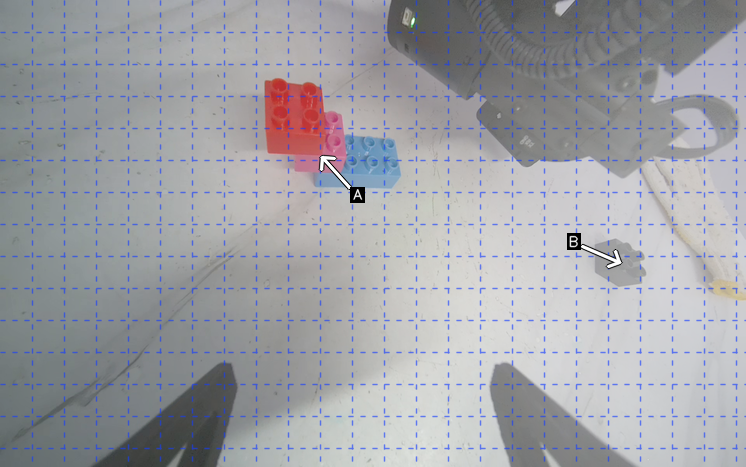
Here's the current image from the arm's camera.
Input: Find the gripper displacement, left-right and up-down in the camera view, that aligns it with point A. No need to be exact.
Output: Left: 3 cm, up: 5 cm
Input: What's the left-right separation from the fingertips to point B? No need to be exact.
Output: Right: 24 cm
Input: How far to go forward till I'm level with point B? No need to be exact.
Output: Approximately 14 cm
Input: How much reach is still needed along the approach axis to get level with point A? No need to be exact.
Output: Approximately 10 cm
